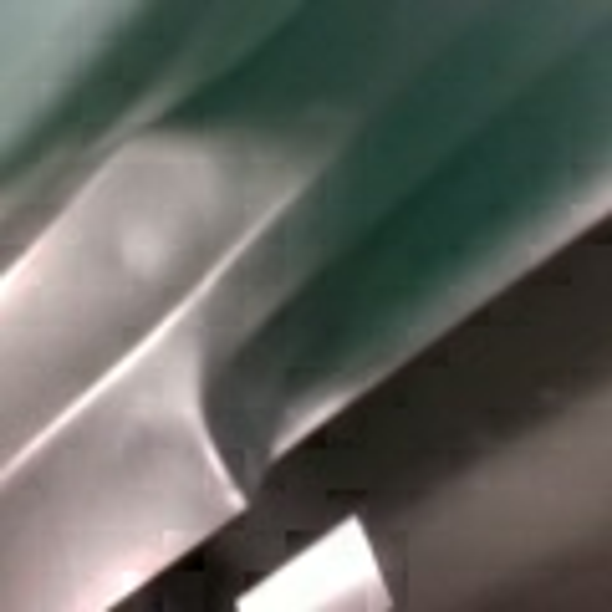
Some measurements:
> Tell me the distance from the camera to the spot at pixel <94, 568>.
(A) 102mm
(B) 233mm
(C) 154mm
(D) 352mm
(A) 102mm
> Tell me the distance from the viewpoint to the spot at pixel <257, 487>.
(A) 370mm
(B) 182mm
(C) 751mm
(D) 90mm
(D) 90mm
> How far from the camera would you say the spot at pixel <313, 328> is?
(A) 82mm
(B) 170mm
(A) 82mm
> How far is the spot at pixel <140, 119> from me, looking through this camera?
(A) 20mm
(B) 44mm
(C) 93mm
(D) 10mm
(C) 93mm
